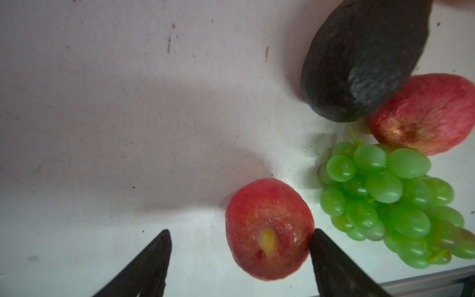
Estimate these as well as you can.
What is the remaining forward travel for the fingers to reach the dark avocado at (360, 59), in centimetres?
3.0
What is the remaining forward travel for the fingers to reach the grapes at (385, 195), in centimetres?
1.7
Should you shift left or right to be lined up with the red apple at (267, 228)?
right
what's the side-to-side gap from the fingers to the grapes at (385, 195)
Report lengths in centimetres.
right: 9.3
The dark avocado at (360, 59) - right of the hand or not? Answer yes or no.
yes
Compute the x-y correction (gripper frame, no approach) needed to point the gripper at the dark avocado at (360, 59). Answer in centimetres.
right: 6.1 and up: 8.7
